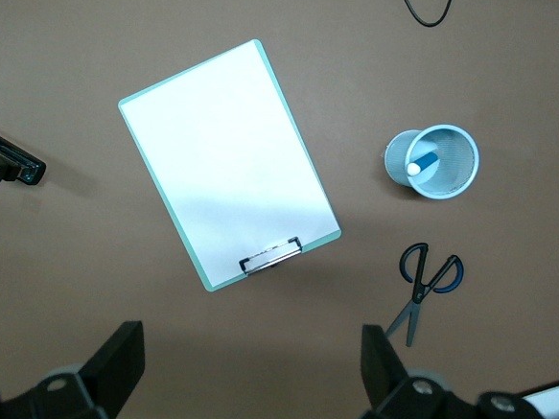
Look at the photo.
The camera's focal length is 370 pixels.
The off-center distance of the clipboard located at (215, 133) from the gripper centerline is 3 inches left.
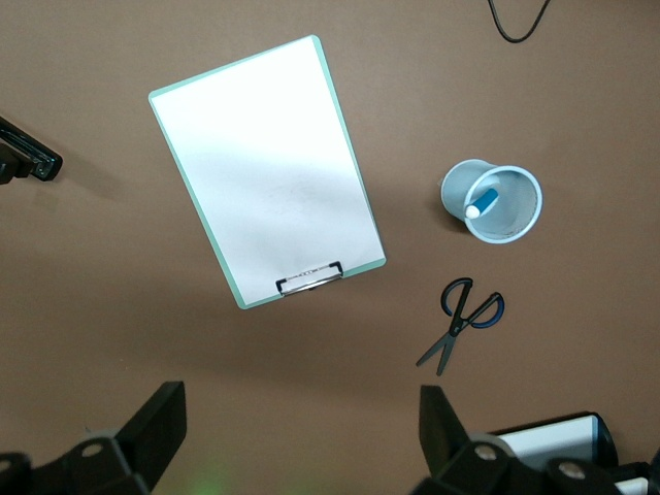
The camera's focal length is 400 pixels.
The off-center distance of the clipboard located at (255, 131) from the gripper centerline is 3 inches left.
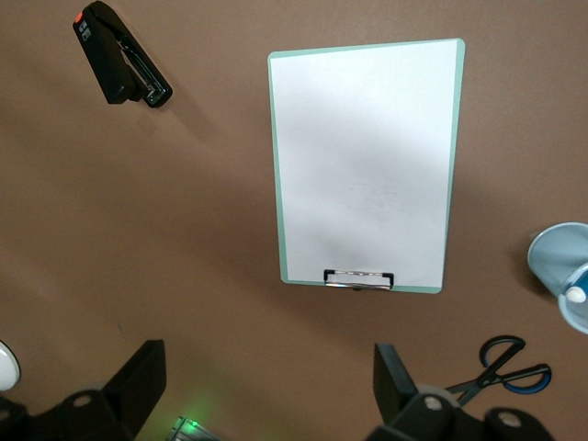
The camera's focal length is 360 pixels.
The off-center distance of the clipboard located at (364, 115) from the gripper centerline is 4 inches right.
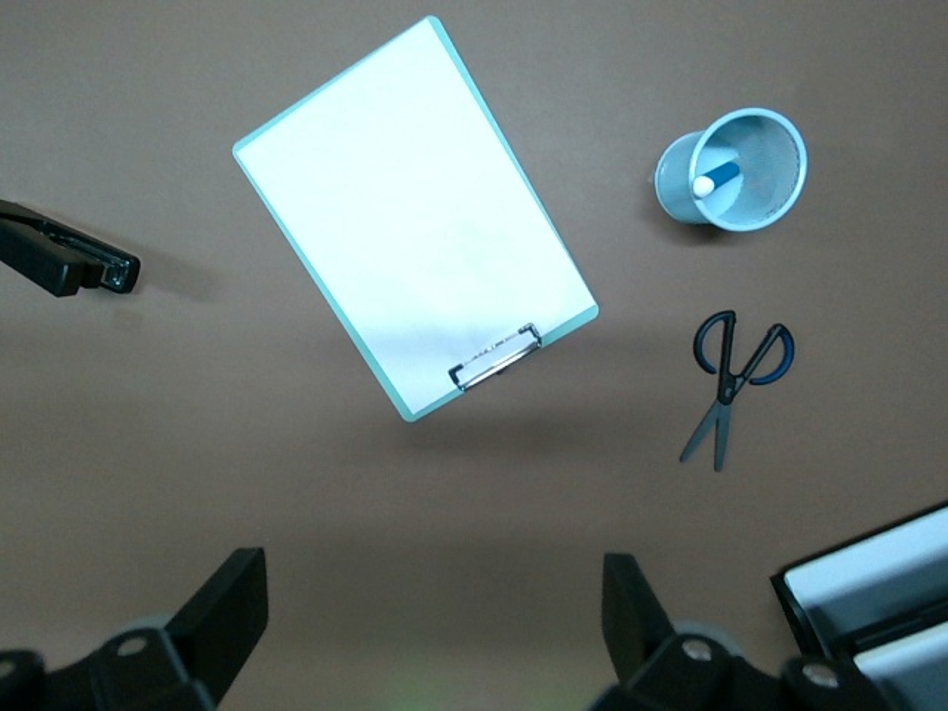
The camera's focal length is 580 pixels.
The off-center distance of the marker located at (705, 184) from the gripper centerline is 7 inches right.
